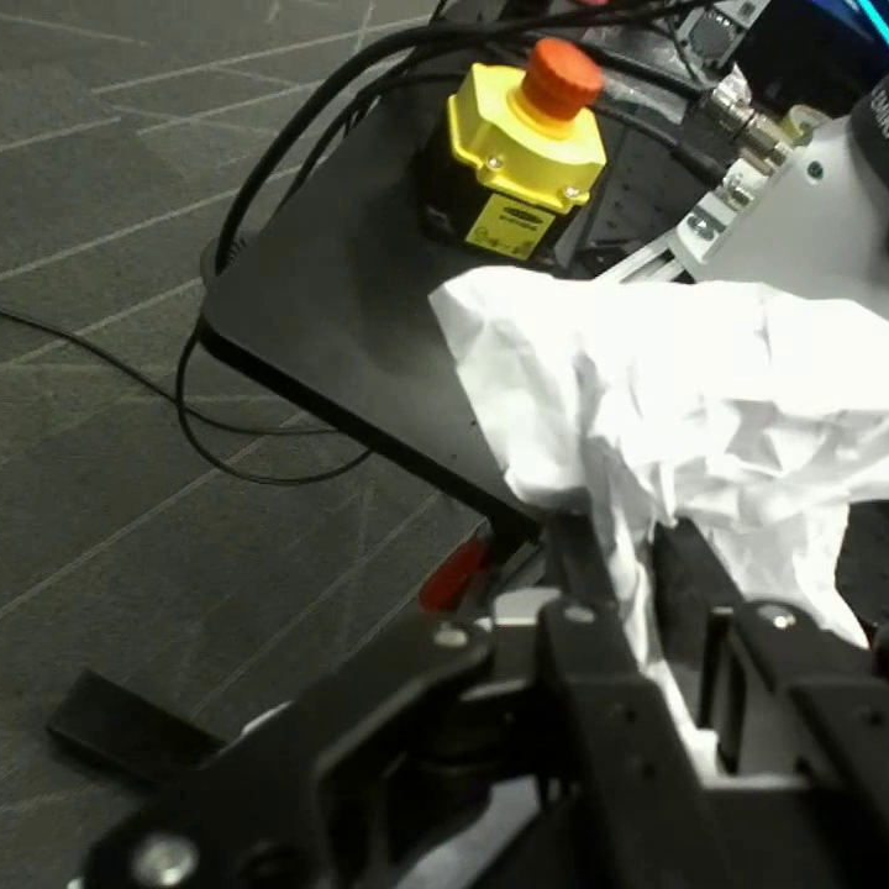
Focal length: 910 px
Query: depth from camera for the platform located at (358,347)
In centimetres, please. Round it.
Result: Roughly 42 centimetres from the viewpoint.
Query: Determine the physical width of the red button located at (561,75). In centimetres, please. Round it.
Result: roughly 4 centimetres
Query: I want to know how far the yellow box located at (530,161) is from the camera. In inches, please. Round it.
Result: It's 18 inches away.
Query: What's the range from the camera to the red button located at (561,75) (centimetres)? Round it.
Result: Somewhere near 44 centimetres.
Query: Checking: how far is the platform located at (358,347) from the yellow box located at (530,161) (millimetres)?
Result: Roughly 134 millimetres.
